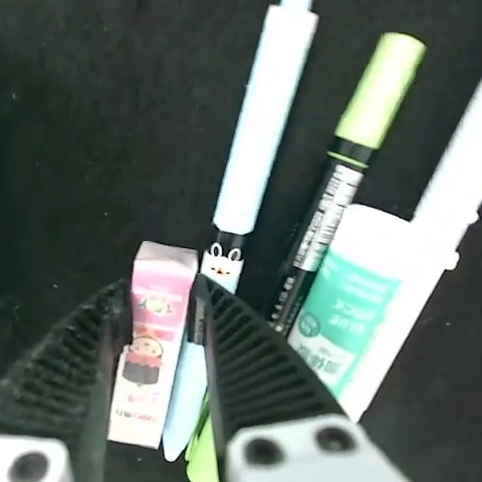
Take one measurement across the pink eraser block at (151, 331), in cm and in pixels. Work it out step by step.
Real span ~ 6.5 cm
Opposite edges: (131, 444), (168, 246)
Apparent span = sqrt((168 - 131)**2 + (444 - 246)**2) = 201 px
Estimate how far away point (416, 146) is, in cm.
12.0
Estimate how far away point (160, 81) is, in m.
0.12
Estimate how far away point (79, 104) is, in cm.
11.8
